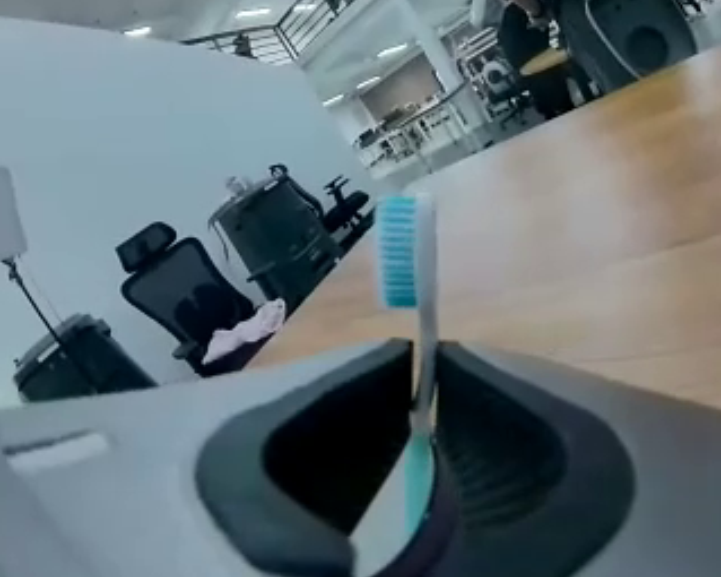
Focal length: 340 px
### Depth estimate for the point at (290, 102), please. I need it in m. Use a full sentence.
Judging by eye, the point at (290, 102) is 3.45 m from the camera.

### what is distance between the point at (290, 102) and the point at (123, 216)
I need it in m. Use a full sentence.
Taking depth into account, the point at (290, 102) and the point at (123, 216) are 2.17 m apart.

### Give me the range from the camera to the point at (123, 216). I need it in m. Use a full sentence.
The point at (123, 216) sits 2.26 m from the camera.

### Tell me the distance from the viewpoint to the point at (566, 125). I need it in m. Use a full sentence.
Looking through the camera, the point at (566, 125) is about 0.50 m away.

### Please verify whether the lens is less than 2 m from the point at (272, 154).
no

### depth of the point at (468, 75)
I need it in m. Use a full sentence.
The point at (468, 75) lies at roughly 4.05 m from the camera.

